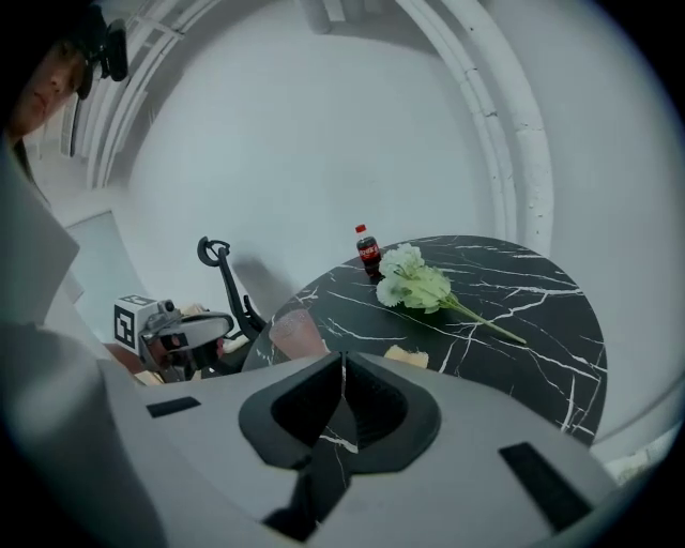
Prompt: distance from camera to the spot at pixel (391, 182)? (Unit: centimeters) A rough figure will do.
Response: 72 cm.

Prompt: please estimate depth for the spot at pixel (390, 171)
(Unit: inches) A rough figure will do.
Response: 27 in.

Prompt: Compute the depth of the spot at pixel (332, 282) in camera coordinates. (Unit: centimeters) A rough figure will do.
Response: 59 cm.

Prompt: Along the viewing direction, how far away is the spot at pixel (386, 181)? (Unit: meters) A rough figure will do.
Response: 0.72 m.

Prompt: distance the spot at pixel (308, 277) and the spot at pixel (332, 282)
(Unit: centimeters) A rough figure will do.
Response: 49 cm.

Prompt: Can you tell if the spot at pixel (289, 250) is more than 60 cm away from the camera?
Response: Yes.

